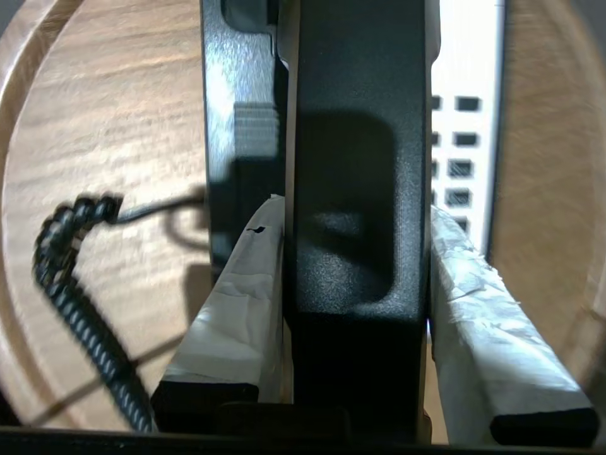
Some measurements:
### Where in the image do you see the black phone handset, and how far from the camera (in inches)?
(357, 189), 3.6 in

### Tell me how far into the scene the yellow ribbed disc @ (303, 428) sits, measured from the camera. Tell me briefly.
No yellow ribbed disc in view, so I can't say.

